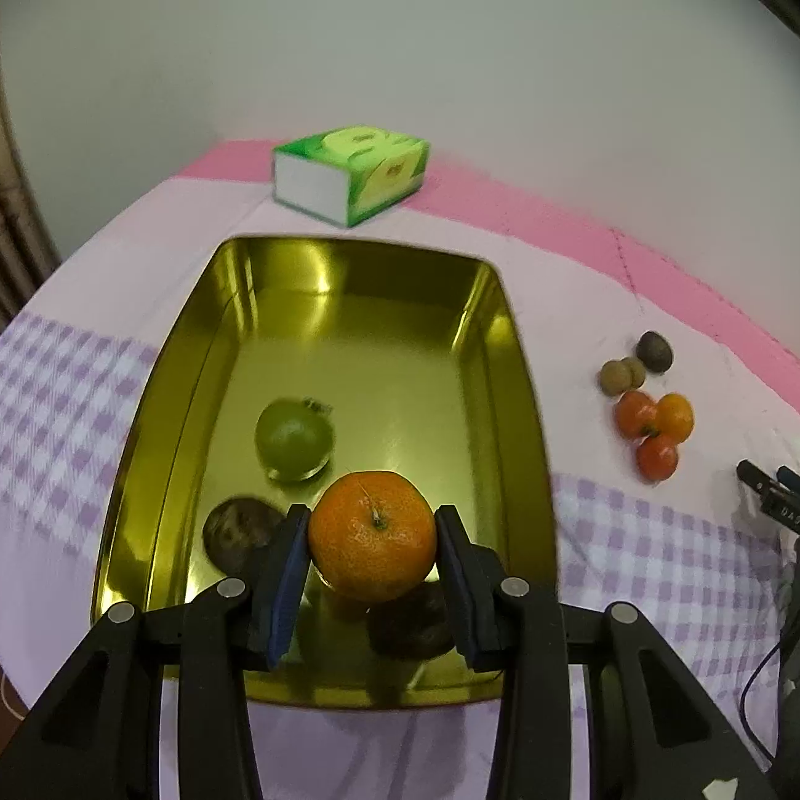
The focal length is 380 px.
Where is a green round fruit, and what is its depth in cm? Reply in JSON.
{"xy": [293, 437], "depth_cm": 16.3}
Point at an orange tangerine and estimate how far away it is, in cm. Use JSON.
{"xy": [373, 536], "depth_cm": 9.8}
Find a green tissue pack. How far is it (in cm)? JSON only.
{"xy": [352, 173], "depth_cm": 25.8}
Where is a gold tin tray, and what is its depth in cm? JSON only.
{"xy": [524, 400], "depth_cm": 17.2}
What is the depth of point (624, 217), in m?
0.372
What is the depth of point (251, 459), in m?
0.187
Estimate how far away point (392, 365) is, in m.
0.226
